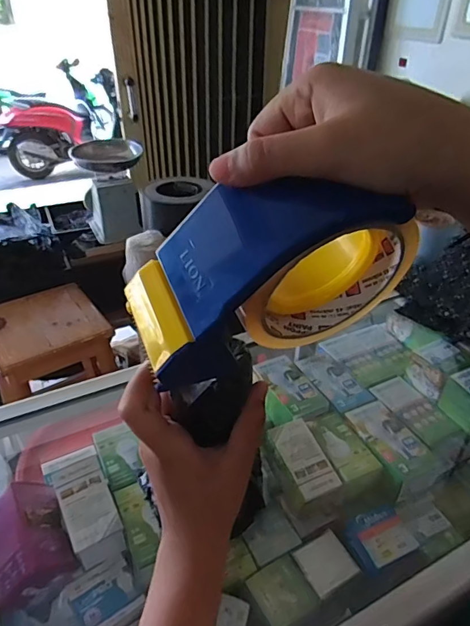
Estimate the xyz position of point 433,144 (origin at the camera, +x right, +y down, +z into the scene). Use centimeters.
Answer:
(7.8, -6.6, 17.8)

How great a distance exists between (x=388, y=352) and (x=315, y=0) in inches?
64.30

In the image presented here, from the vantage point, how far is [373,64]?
1703mm

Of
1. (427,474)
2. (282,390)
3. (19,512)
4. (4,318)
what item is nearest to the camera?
(19,512)

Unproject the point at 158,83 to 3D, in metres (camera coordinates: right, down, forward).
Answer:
(-0.368, -1.106, 2.182)

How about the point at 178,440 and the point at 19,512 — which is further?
the point at 19,512

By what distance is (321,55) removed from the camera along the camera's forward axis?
1801 millimetres

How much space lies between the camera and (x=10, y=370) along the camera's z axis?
47.68 inches

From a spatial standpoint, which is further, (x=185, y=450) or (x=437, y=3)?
(x=437, y=3)

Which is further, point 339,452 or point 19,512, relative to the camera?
point 339,452

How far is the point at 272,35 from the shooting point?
2220 mm

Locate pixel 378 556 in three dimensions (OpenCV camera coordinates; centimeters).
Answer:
(16.3, 27.6, 51.2)

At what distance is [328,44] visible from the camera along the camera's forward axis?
1.74 meters

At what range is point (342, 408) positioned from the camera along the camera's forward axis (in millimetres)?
642

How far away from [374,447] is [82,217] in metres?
1.78

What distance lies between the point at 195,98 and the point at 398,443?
7.173ft

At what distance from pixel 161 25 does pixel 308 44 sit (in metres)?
0.71

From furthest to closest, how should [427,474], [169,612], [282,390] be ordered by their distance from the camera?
[282,390], [427,474], [169,612]

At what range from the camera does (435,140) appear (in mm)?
178

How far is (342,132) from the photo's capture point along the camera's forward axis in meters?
0.18

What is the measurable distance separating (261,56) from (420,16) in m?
1.08

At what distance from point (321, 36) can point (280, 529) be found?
1.83 meters

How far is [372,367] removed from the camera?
70.6 centimetres
